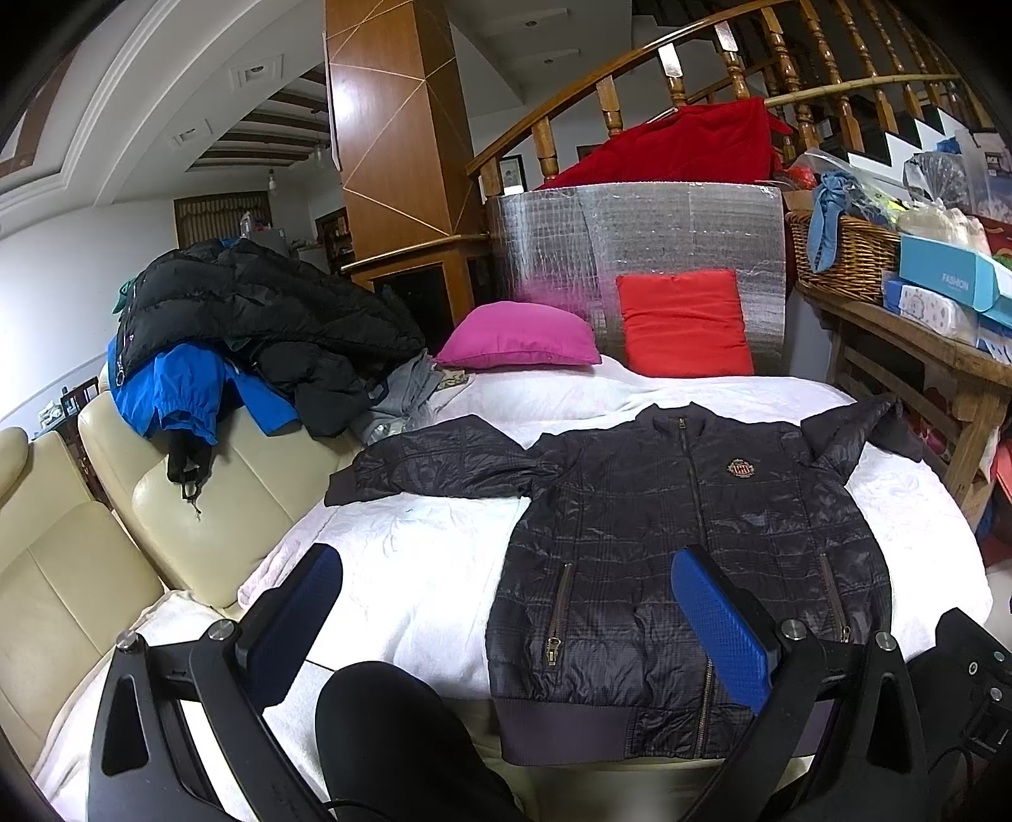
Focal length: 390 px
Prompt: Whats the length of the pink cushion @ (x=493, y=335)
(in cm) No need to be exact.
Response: 37 cm

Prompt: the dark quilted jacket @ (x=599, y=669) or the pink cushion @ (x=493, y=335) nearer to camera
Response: The dark quilted jacket

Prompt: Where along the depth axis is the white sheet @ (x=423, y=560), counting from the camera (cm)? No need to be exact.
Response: 53 cm

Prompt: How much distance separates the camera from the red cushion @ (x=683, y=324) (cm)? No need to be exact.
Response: 105 cm

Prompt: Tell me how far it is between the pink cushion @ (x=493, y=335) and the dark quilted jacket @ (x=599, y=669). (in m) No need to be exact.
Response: 0.77 m

